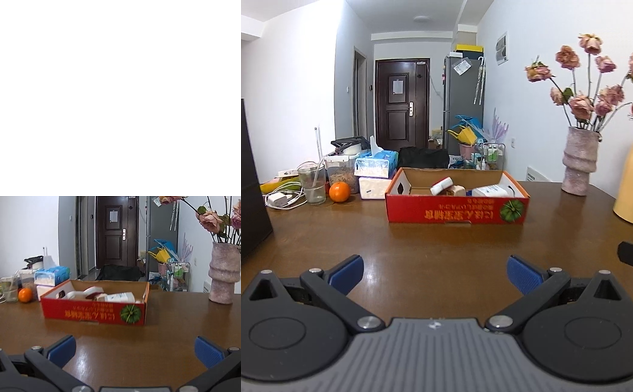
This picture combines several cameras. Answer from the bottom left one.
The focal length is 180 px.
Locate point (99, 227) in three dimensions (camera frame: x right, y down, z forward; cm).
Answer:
(-60.5, -181.2, 481.6)

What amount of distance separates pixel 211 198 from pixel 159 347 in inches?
60.10

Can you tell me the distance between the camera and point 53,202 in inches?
103.24

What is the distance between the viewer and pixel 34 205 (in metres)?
2.655

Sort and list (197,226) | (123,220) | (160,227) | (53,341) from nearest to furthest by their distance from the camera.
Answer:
(53,341) < (197,226) < (160,227) < (123,220)

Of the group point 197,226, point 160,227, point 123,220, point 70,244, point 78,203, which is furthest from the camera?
point 123,220

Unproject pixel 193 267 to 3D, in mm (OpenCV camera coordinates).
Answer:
(857, -313, 2026)

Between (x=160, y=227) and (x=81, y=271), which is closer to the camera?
(x=160, y=227)

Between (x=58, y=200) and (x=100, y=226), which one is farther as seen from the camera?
(x=100, y=226)

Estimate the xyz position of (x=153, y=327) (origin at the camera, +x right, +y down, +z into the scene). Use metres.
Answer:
(0.091, 0.095, 0.498)

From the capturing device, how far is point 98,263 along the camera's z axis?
16.843ft

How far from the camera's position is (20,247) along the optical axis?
9.563 feet

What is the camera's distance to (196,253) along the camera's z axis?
6.352ft

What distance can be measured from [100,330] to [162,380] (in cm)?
23.3

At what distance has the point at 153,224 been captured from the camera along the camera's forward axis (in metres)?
3.023

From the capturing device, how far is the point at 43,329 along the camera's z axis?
1.616ft

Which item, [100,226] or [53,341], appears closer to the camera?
[53,341]

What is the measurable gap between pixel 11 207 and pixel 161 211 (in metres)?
2.770

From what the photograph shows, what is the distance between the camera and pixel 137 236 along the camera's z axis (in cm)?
476.5

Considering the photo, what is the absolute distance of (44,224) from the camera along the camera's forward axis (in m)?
2.748

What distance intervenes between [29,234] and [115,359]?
10.343 ft

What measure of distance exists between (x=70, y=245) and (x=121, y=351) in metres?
3.339

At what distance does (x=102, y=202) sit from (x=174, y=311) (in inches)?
187.87
